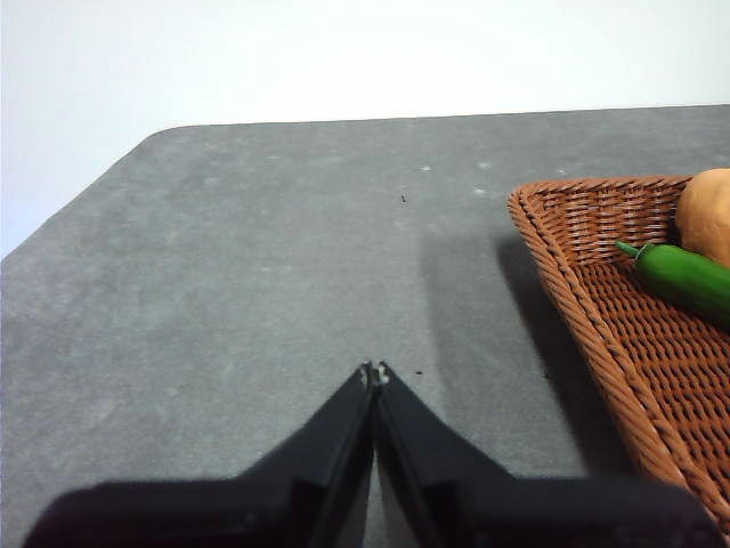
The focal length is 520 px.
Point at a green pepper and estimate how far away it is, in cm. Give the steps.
Position in the image: (680, 276)
Opposite edges: (666, 300), (689, 253)
Span in the image = √((689 − 666)² + (300 − 253)²) = 52 px
Actual span ≈ 3.2 cm
Distance from the camera = focal length × actual span ÷ span in the image = 520 × 3.2 ÷ 52 = 32.0 cm
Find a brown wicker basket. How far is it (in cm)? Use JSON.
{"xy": [657, 360], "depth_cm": 28.8}
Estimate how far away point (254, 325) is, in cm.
34.7
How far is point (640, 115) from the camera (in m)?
0.703
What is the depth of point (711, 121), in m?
0.673
